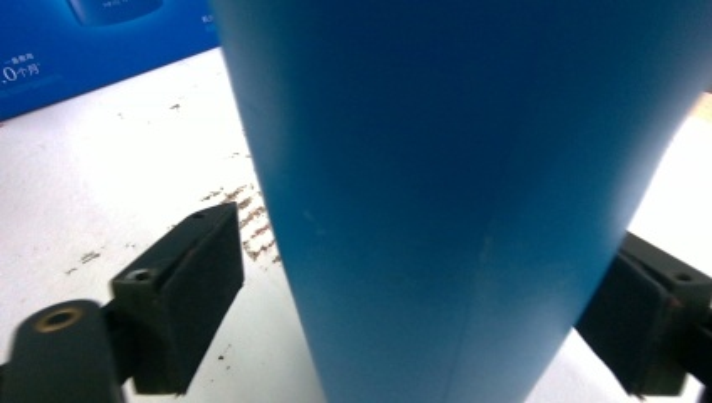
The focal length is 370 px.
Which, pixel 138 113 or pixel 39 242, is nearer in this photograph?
pixel 39 242

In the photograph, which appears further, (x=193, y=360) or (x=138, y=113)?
(x=138, y=113)

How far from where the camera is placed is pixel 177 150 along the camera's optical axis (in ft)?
0.810

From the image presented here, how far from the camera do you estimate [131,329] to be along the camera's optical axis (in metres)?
0.063

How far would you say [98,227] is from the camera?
0.201 metres

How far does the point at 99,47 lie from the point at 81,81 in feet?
0.105

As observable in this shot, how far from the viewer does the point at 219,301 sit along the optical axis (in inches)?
3.33

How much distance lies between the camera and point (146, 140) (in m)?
0.257

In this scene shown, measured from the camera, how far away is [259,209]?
0.205 metres

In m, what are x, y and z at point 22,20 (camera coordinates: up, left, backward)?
(0.129, 0.239, -0.261)

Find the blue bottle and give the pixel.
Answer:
(454,193)

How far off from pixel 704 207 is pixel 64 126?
417mm

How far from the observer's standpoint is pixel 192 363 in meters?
0.071

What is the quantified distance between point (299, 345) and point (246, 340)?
0.023 m

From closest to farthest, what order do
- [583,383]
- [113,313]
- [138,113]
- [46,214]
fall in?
[113,313] < [583,383] < [46,214] < [138,113]

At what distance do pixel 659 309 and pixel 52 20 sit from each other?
1.250 feet

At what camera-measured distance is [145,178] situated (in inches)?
8.97

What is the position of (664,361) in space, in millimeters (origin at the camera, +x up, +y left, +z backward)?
(-28, -54, -64)
